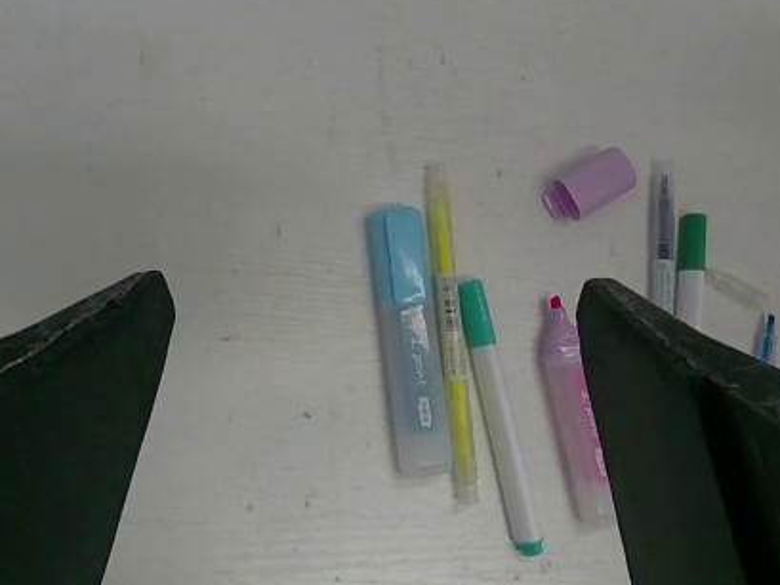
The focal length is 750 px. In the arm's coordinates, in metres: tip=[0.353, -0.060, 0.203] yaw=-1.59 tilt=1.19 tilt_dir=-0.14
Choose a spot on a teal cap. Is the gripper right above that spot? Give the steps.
Teal cap: pixel (477, 321)
Going straight down, the gripper lands at: (265, 367)
Offset right in the picture ≈ 0.094 m
Offset up in the picture ≈ 0.022 m
Picture right, in the arm's axes = (cos(yaw), sin(yaw)) = (cos(-1.59), sin(-1.59)) = (-0.019, -1.000)
Picture up, in the arm's axes = (-sin(yaw), cos(yaw)) = (1.000, -0.019)
Move = offset right × picture right + offset up × picture up = 0.094 × (-0.019, -1.000) + 0.022 × (1.000, -0.019) = (0.020, -0.094) m
New position = tip + move = (0.353, -0.060) + (0.020, -0.094) = (0.373, -0.154) m
Length of the move = √(0.020² + (-0.094)²) = 0.096 m
Lined up (within 0.02 m)? 0.096 ≥ 0.02, so no
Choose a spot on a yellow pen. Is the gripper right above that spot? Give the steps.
Yellow pen: pixel (439, 197)
Going straight down, the gripper lands at: (265, 367)
Offset right in the picture ≈ 0.076 m
Offset up in the picture ≈ 0.079 m
Picture right, in the arm's axes = (cos(yaw), sin(yaw)) = (cos(-1.59), sin(-1.59)) = (-0.019, -1.000)
Picture up, in the arm's axes = (-sin(yaw), cos(yaw)) = (1.000, -0.019)
Move = offset right × picture right + offset up × picture up = 0.076 × (-0.019, -1.000) + 0.079 × (1.000, -0.019) = (0.078, -0.078) m
New position = tip + move = (0.353, -0.060) + (0.078, -0.078) = (0.431, -0.138) m
Length of the move = √(0.078² + (-0.078)²) = 0.110 m
Lined up (within 0.02 m)? 0.110 ≥ 0.02, so no
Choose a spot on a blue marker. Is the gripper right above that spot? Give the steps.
Blue marker: pixel (401, 273)
Going straight down, the gripper lands at: (265, 367)
Offset right in the picture ≈ 0.056 m
Offset up in the picture ≈ 0.041 m
Picture right, in the arm's axes = (cos(yaw), sin(yaw)) = (cos(-1.59), sin(-1.59)) = (-0.019, -1.000)
Picture up, in the arm's axes = (-sin(yaw), cos(yaw)) = (1.000, -0.019)
Move = offset right × picture right + offset up × picture up = 0.056 × (-0.019, -1.000) + 0.041 × (1.000, -0.019) = (0.040, -0.057) m
New position = tip + move = (0.353, -0.060) + (0.040, -0.057) = (0.393, -0.117) m
Length of the move = √(0.040² + (-0.057)²) = 0.070 m
Lined up (within 0.02 m)? 0.070 ≥ 0.02, so no
